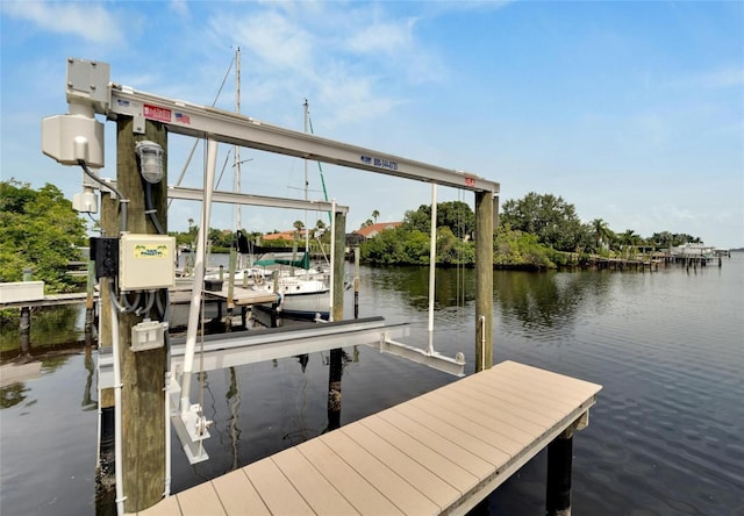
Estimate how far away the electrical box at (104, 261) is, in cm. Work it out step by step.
Edges: (104, 237), (104, 277)
Physical size ≈ 33.2 cm
Size in pixels = 277 - 237 = 40 px
Focal length ≈ 360 px
Depth = focal length × physical size / size in pixels = 360 × 33.2 / 40 = 298.8 cm
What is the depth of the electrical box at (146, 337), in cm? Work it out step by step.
Edges: (131, 335), (165, 335)
Physical size ≈ 27.6 cm
Size in pixels = 165 - 131 = 34 px
Depth = focal length × physical size / size in pixels = 360 × 27.6 / 34 = 292.2 cm
